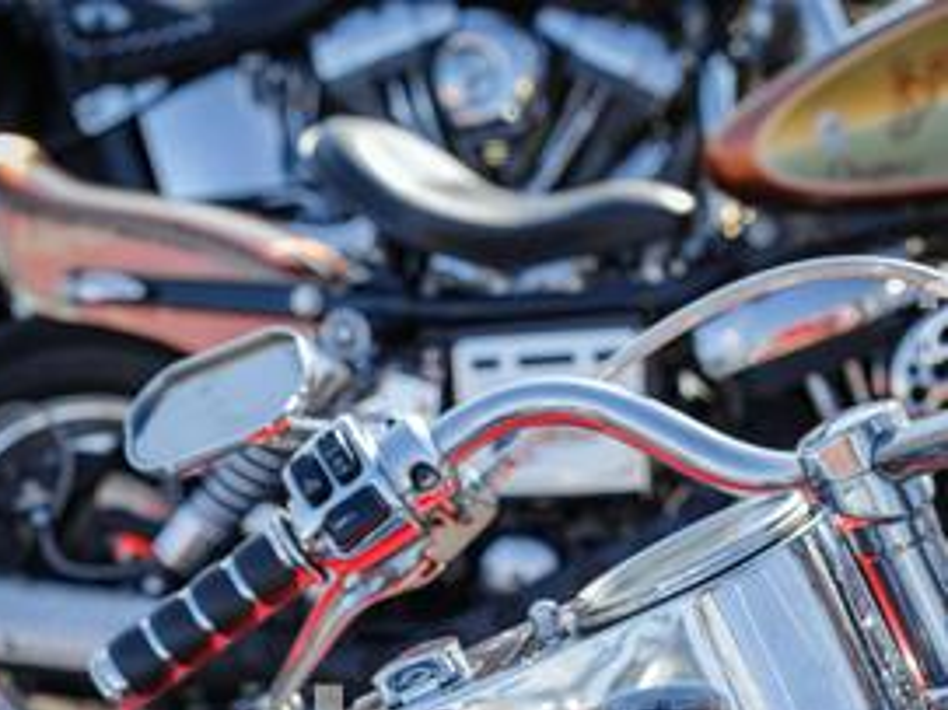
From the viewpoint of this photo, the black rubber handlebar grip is 154 centimetres away.
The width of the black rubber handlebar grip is 3 centimetres.
